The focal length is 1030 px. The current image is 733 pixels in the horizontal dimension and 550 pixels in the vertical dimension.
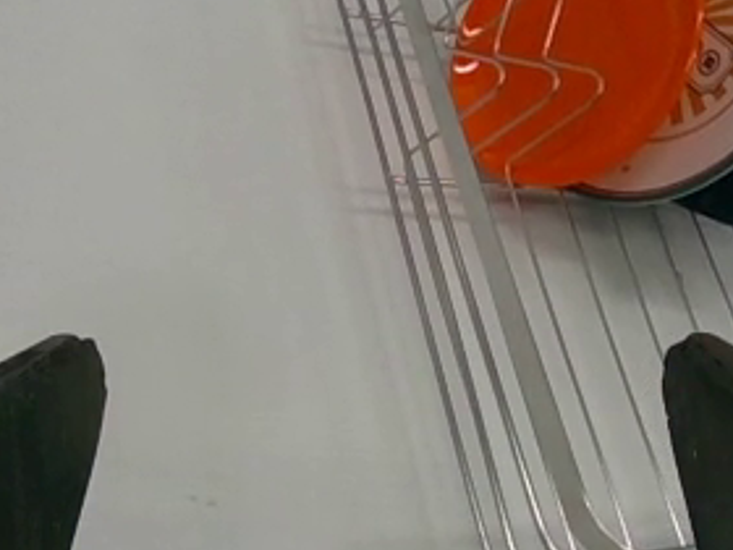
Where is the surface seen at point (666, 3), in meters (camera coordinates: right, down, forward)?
(0.144, -0.130, 0.479)

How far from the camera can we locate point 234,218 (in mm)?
473

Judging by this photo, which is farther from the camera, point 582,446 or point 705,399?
point 582,446

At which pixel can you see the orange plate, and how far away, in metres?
[587, 56], 0.505 metres

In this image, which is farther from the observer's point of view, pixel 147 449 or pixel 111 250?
pixel 111 250

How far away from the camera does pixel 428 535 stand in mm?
431

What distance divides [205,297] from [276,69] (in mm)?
145

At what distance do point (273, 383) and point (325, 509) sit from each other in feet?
0.188

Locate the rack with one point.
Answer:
[469, 252]

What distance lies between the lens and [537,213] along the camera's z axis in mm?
553

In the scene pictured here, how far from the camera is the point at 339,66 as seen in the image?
0.552 m

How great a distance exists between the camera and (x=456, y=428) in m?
0.458

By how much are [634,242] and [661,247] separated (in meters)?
0.018

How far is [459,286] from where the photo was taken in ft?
1.657

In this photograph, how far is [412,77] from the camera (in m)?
0.573

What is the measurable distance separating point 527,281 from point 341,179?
0.109 meters

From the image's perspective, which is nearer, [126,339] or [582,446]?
[126,339]

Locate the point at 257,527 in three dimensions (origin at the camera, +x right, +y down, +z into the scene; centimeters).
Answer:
(-4.2, 9.8, 40.4)

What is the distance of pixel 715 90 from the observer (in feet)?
1.572
